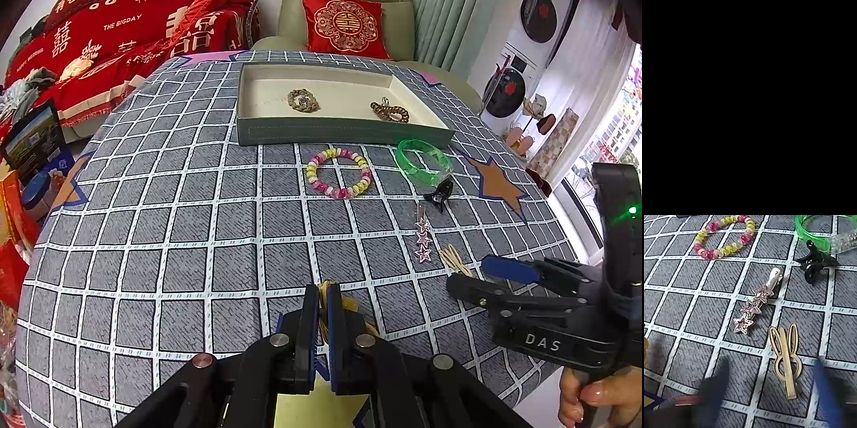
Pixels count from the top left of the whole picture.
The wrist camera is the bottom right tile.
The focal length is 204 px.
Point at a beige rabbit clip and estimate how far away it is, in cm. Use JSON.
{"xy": [786, 363], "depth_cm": 13.7}
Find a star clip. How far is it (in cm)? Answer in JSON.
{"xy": [755, 301], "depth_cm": 15.8}
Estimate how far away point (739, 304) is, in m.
0.166
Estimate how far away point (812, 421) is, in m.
0.116
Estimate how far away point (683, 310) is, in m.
0.173
